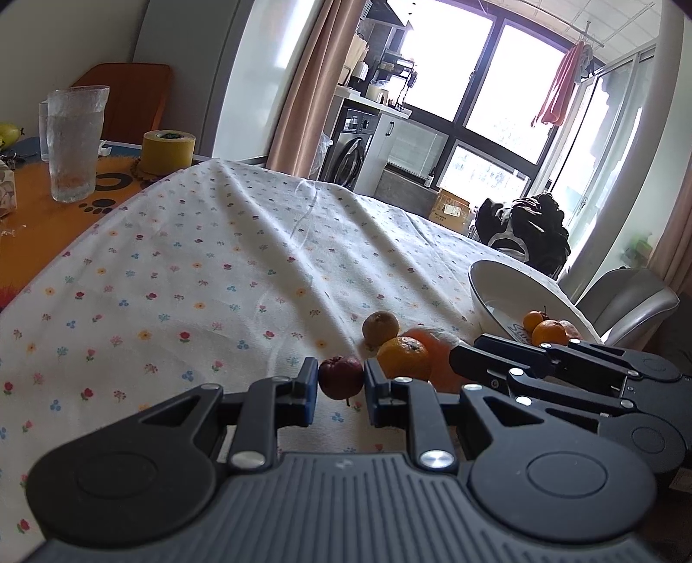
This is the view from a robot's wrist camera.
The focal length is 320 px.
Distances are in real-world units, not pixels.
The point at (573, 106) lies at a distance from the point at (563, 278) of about 1448 millimeters.
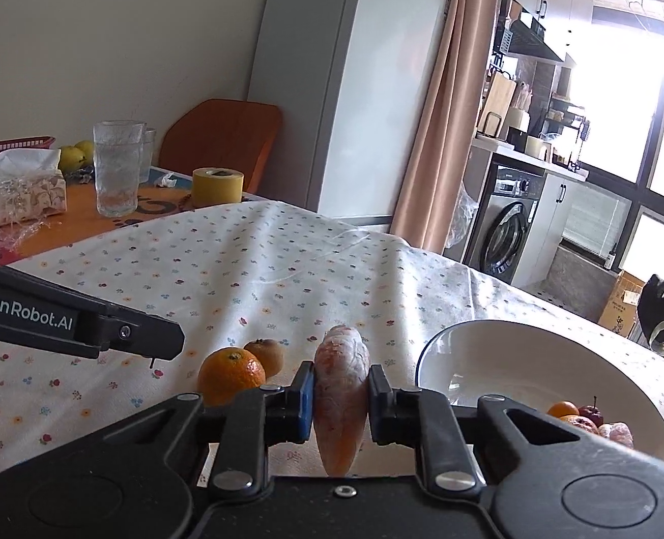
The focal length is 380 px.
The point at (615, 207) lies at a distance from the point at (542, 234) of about 713 millimeters.
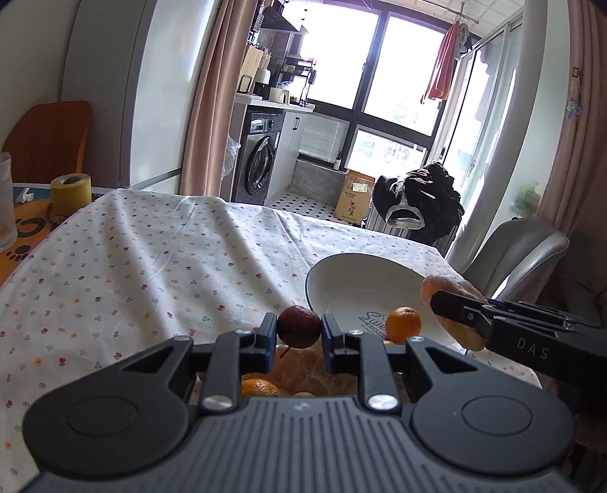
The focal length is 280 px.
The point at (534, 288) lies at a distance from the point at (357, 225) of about 1731 millimeters.
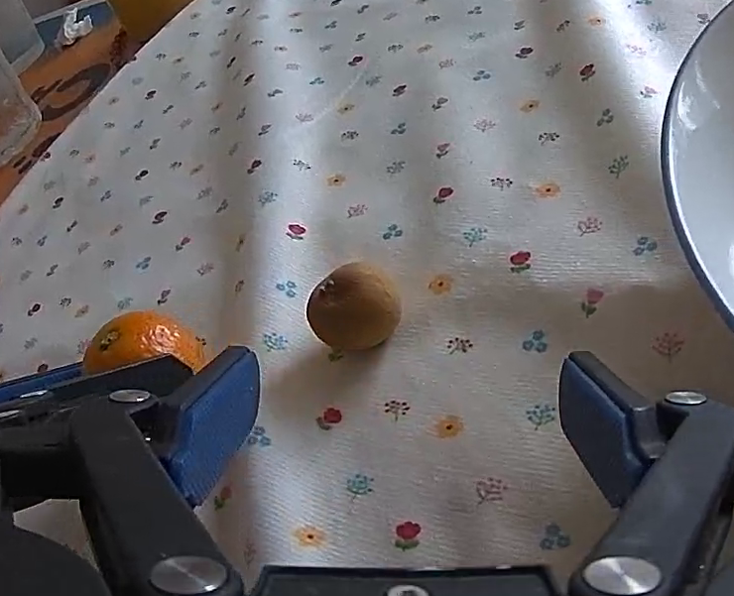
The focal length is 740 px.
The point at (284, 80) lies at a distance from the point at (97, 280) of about 131 millimeters.
